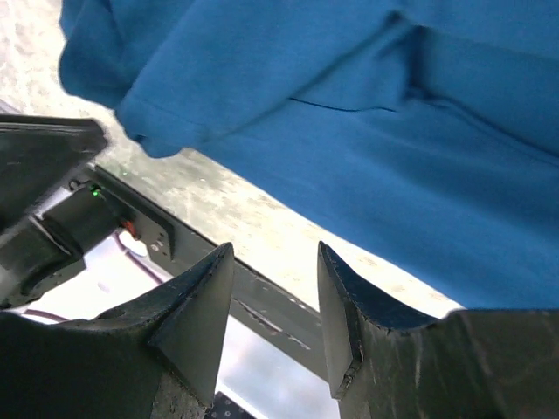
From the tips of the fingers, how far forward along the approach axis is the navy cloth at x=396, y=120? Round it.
0.04m.
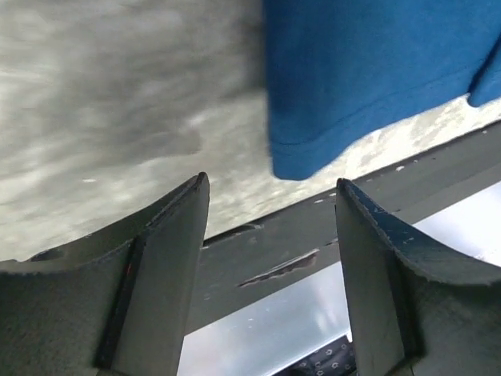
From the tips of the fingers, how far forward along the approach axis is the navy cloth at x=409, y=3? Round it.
0.05m.
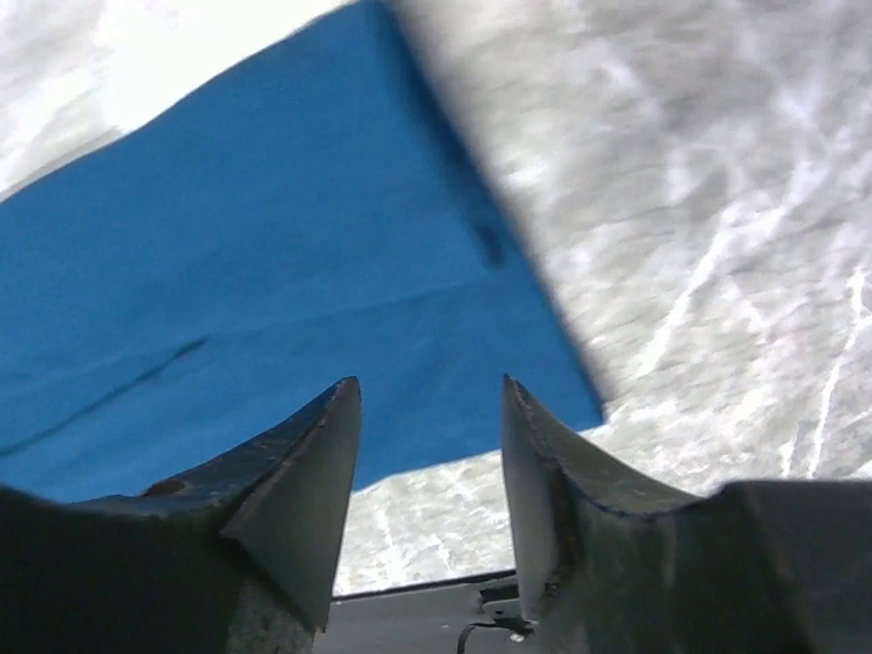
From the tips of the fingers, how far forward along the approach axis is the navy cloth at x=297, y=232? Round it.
0.08m.
